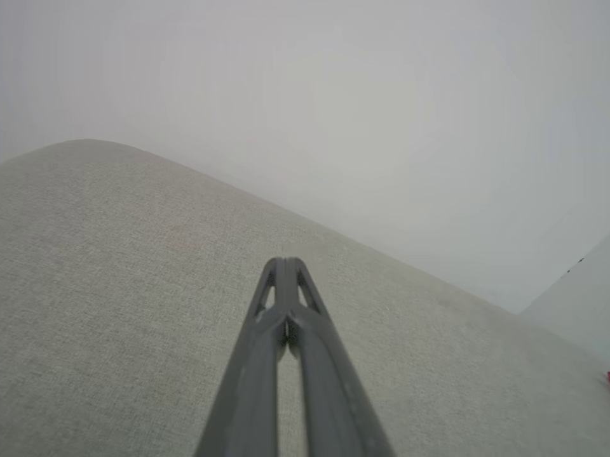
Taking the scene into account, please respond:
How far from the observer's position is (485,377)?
1.020ft

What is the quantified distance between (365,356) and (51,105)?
0.687 m

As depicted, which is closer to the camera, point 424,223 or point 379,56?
point 379,56

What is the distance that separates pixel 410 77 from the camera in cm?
52.4

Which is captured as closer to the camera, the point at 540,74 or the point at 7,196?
the point at 7,196

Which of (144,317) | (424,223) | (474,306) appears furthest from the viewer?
(424,223)

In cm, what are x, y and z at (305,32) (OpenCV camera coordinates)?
(0.2, -31.4, 48.6)

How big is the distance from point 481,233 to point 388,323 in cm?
49.0

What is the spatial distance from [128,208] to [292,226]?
0.197m

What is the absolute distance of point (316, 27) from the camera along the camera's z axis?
48.2 cm

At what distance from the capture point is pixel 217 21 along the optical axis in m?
0.477

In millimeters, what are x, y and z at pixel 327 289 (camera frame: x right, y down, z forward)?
(23, 64, 329)

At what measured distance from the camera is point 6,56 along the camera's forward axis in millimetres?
494

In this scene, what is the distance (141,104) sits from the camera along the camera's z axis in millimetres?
547

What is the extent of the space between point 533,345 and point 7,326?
522 mm

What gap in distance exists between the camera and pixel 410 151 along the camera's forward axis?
597 mm

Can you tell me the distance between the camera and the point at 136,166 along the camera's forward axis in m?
0.402

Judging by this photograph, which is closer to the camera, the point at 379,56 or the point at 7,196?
the point at 7,196

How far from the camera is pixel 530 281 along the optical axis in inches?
30.59

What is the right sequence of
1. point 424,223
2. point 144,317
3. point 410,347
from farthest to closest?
point 424,223, point 410,347, point 144,317

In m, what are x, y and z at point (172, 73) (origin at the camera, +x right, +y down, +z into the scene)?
(-0.231, -0.272, 0.521)

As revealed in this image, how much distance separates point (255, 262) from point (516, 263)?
2.264 ft

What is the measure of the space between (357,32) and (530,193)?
47.3 cm
